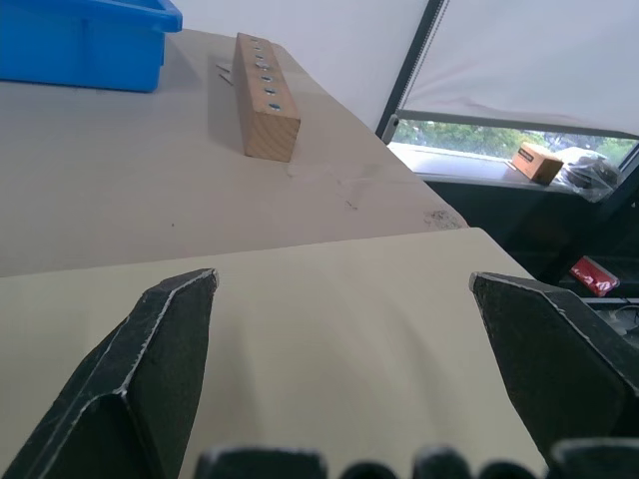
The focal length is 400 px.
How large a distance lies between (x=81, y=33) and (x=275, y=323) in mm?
231

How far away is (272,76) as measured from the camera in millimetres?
335

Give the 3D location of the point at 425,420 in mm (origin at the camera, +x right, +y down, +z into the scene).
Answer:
(39, 63, 137)

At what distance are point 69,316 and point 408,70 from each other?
898 millimetres

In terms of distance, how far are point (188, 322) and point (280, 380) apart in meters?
0.064

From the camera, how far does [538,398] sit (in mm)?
75

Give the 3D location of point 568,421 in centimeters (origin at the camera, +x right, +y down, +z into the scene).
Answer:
(4.4, 3.2, 6.7)

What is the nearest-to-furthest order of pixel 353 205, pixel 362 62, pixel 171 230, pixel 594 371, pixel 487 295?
pixel 594 371
pixel 487 295
pixel 171 230
pixel 353 205
pixel 362 62

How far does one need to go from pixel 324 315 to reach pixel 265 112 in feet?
0.514

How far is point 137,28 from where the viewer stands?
263mm

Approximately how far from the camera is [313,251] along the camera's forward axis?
0.205 meters

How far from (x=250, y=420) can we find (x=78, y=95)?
27.2 cm

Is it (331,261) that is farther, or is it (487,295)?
(331,261)

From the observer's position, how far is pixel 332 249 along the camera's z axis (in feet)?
0.692

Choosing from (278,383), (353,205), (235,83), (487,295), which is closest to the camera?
(487,295)

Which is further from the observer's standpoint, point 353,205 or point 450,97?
point 450,97

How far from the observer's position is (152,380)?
6.3 centimetres

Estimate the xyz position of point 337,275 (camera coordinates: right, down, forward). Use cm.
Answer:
(1.1, 1.8, 19.2)

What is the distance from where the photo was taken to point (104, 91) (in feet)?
0.968

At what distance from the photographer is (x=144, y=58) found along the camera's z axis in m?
0.281

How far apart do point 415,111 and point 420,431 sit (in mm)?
917

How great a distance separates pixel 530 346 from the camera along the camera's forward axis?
78mm
